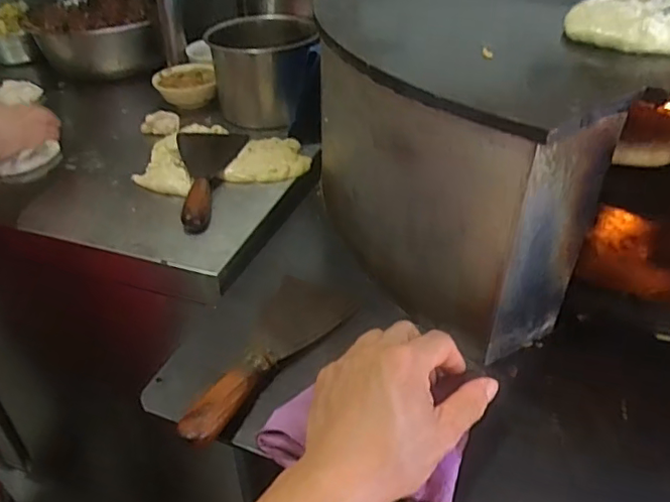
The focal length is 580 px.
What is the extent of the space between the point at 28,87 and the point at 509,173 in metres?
0.76

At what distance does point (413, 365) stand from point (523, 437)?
10.5 cm

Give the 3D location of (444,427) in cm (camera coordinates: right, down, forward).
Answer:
(6.8, 11.0, 36.4)

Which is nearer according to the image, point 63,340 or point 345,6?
point 345,6

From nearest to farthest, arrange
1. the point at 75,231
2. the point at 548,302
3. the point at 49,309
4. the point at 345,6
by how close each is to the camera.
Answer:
the point at 548,302
the point at 345,6
the point at 75,231
the point at 49,309

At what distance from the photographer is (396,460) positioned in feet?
1.11

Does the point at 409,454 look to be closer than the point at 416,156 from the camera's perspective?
Yes

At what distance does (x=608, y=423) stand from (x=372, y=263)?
216mm

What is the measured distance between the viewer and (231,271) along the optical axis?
0.54 m

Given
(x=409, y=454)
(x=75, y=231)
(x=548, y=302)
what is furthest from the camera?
(x=75, y=231)

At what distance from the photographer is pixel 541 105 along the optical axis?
0.35 meters

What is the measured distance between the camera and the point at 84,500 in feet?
3.58

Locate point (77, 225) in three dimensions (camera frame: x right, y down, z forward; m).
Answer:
(-0.263, -0.026, 0.580)

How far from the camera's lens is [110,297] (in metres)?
1.00

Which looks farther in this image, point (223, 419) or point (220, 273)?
point (220, 273)

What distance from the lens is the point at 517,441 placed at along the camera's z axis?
1.309ft

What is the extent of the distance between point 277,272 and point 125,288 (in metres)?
0.56

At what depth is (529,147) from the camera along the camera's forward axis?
353mm

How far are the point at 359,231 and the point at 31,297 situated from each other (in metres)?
0.63

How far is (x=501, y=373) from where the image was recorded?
1.474 ft

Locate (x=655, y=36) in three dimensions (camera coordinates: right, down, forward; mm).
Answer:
(204, -137, 396)

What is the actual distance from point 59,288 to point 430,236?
2.397 ft

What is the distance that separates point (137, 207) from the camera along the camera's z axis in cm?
60.5
